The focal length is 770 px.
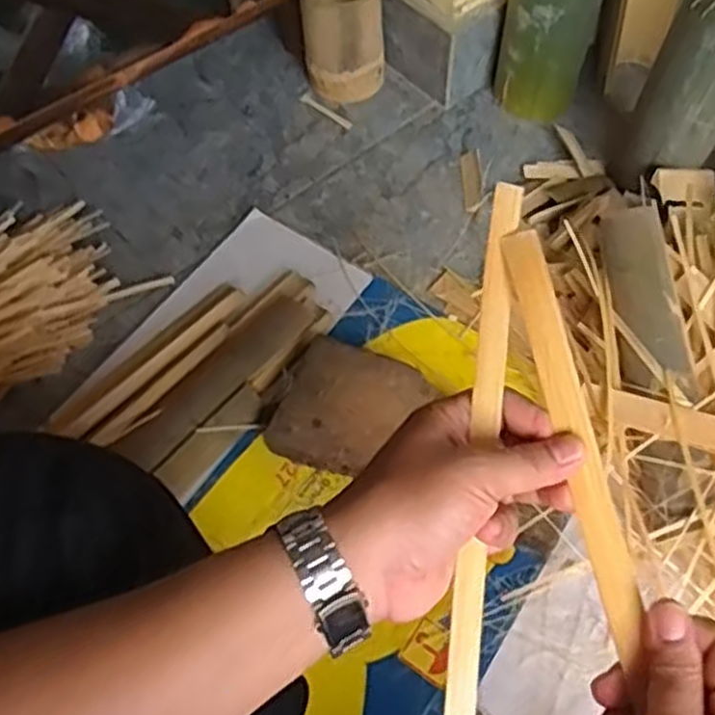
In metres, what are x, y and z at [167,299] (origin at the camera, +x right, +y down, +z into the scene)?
(-0.175, -0.055, 0.725)

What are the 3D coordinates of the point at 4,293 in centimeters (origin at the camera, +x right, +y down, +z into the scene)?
(-30.0, -5.6, 67.6)

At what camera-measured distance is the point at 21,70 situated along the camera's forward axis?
0.687 meters

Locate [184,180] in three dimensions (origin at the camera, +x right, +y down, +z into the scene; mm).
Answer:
(-179, -185, 804)

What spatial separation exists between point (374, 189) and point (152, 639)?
0.551 m

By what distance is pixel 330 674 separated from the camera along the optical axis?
562 millimetres

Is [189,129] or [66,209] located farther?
[189,129]

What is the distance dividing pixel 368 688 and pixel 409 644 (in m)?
0.041

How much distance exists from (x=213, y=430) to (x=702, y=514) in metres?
0.381

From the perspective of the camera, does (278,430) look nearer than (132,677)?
No

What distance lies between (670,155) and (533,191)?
5.49 inches

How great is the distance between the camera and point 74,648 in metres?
0.329

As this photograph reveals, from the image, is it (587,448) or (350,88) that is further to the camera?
(350,88)

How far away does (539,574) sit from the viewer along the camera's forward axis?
23.26 inches

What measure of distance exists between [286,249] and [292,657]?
457mm

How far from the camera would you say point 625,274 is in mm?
634

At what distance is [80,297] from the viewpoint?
2.338 ft

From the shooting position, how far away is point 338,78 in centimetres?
82.5

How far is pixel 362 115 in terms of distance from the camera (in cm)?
84.4

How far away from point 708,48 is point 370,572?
49.6 centimetres

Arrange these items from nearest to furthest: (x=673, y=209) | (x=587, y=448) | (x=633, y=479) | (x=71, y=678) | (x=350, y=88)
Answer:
(x=71, y=678) < (x=587, y=448) < (x=633, y=479) < (x=673, y=209) < (x=350, y=88)

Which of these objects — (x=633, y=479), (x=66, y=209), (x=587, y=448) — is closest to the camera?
(x=587, y=448)

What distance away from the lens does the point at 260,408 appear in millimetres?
663
